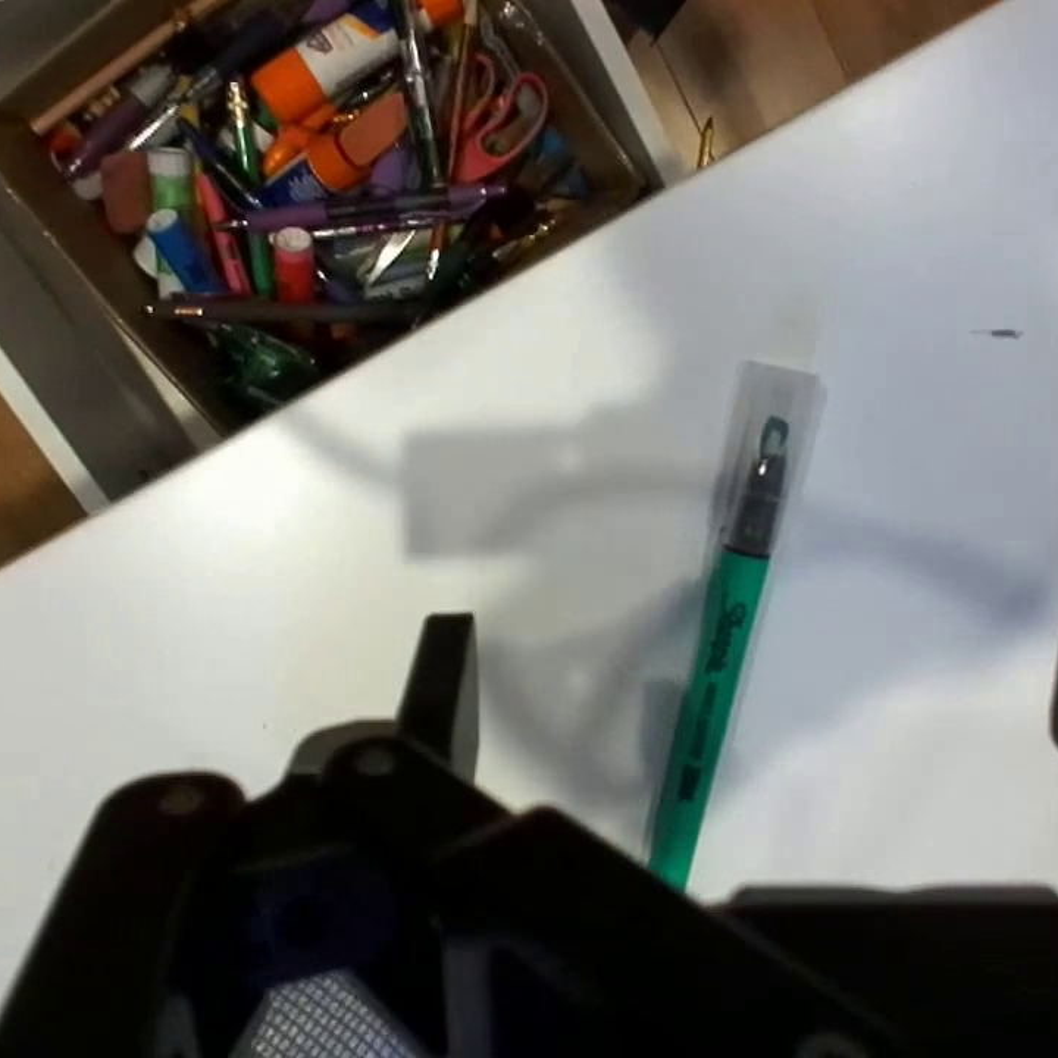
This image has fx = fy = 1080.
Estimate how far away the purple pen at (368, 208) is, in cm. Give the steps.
True size ~ 13.5 cm
Edge pixels: (224, 224), (503, 194)
Apparent size = sqrt((503 - 224)**2 + (224 - 194)**2) = 281 px
Depth = focal length * true size / apparent size = 1080 * 13.5 / 281 = 51.9 cm
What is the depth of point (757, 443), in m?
0.238
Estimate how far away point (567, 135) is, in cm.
54.3
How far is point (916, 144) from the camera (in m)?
0.229
